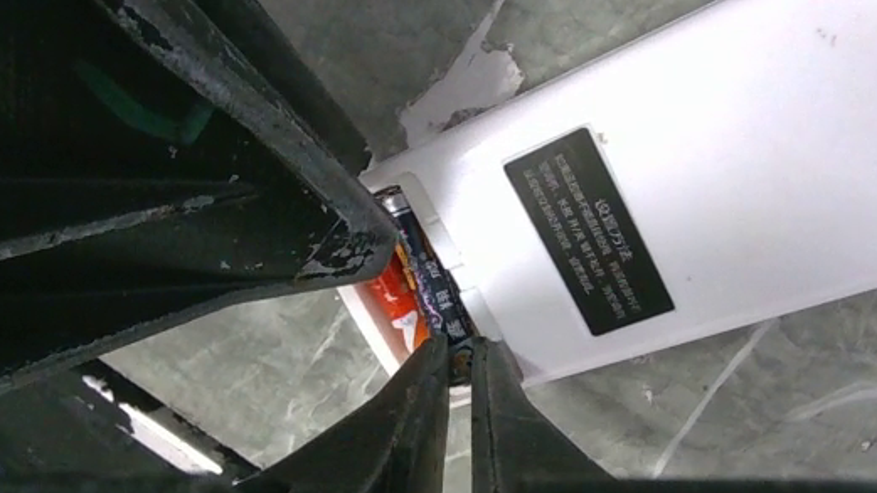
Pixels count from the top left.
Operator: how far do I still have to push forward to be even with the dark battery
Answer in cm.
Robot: Roughly 0.9 centimeters.
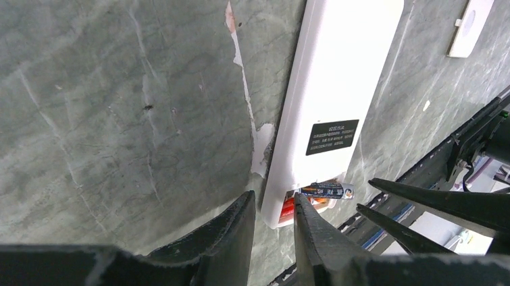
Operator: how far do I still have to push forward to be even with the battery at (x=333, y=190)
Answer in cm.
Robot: Roughly 1.6 centimeters.
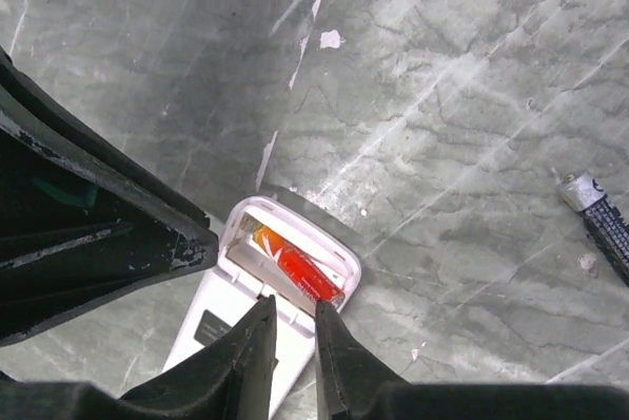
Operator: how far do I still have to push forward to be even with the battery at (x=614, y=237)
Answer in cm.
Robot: Roughly 0.6 centimeters.
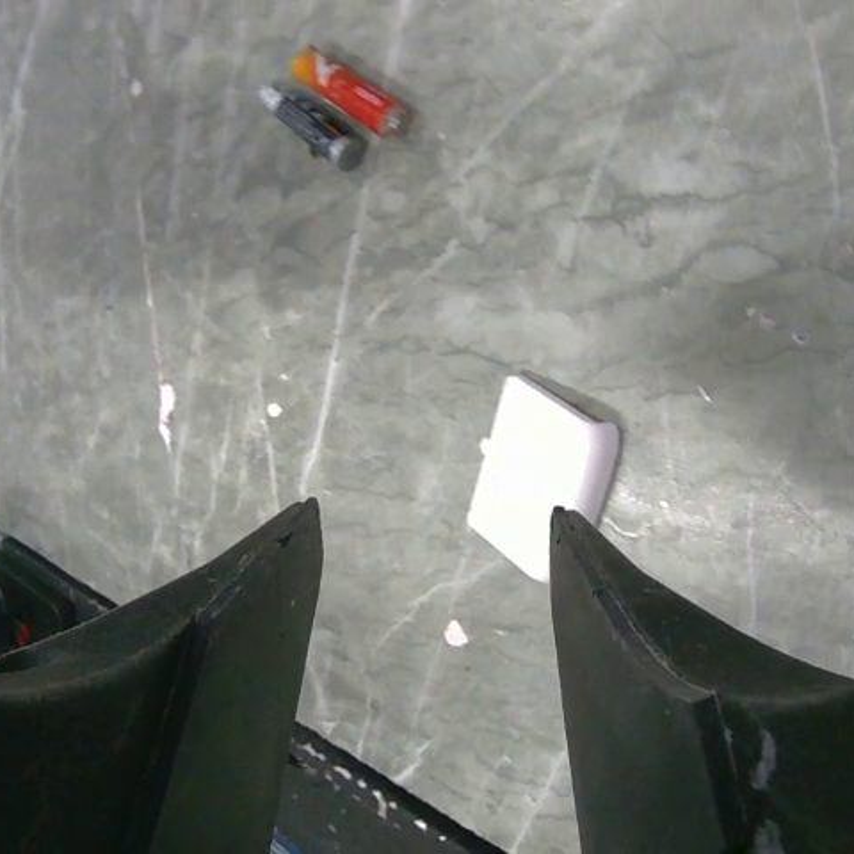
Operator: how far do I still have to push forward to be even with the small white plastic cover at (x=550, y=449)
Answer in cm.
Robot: Roughly 4.1 centimeters.
